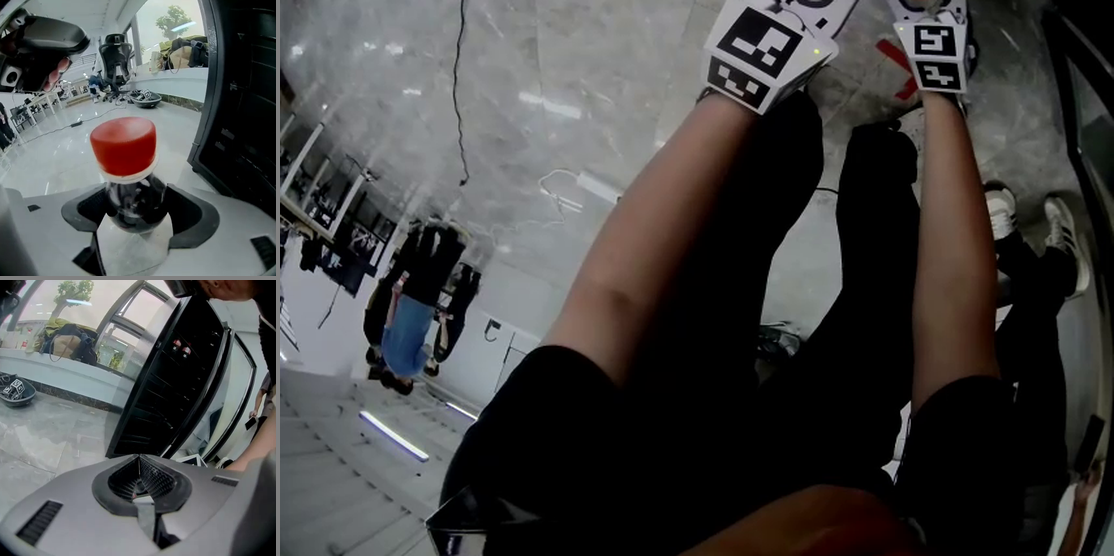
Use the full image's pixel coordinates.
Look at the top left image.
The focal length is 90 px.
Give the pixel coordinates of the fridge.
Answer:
(262, 108)

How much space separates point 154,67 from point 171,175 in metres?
1.224

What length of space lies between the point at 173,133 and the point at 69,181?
0.561 metres

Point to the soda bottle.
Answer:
(131, 192)

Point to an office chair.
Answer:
(113,56)

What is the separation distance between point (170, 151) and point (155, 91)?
112.4 cm

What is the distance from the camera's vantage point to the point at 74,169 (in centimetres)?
32.9

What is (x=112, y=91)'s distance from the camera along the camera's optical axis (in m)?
1.653

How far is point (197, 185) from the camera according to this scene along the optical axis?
8.81 inches

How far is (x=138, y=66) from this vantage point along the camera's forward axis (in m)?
1.510

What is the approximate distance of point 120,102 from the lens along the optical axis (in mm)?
1298

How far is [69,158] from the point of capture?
0.390m

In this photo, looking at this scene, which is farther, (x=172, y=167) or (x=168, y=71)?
(x=168, y=71)

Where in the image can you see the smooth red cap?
[123,144]

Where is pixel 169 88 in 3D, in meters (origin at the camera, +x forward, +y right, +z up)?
(0.918, 0.371, 0.583)

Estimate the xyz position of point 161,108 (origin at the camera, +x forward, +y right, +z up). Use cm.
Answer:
(85.4, 24.1, 30.1)

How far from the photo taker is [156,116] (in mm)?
691

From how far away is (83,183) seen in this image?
0.272 metres

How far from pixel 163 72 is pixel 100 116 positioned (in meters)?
0.891

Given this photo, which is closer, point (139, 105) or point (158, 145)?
point (158, 145)

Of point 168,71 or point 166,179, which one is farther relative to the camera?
point 168,71
